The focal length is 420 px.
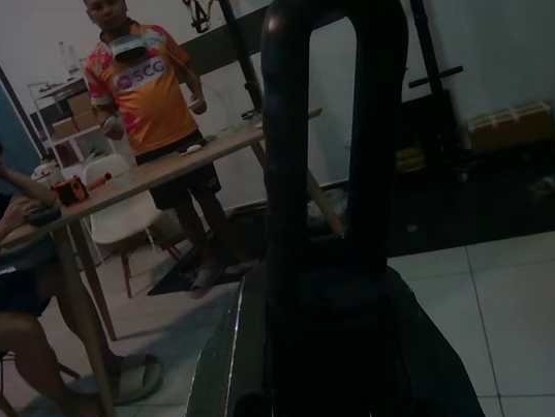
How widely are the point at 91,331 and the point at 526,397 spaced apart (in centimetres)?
118.5

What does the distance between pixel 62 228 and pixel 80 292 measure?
20.6cm

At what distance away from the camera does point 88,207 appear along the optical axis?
1.25 metres

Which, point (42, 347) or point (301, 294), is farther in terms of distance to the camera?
point (42, 347)

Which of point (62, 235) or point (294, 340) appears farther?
point (62, 235)

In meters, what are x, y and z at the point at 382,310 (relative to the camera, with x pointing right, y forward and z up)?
(0.018, 0.072, -0.018)

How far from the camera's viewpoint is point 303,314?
7.1cm

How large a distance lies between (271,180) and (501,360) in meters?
1.15

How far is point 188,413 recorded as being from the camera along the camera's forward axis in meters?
0.07

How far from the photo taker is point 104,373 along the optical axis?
1332 mm

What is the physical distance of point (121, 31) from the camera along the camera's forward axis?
167.6 centimetres

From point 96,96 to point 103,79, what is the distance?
0.10m

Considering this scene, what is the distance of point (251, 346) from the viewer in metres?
0.07

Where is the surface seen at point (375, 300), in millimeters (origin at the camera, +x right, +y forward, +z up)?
(17, 72, -16)

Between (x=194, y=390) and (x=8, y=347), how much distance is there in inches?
56.84

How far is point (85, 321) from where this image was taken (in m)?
1.31

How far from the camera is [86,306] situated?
1317 millimetres

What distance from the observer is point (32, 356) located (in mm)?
1269

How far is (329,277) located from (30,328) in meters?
1.42

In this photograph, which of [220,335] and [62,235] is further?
[62,235]

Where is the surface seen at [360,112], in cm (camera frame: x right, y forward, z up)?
(1.3, 6.6, 1.5)
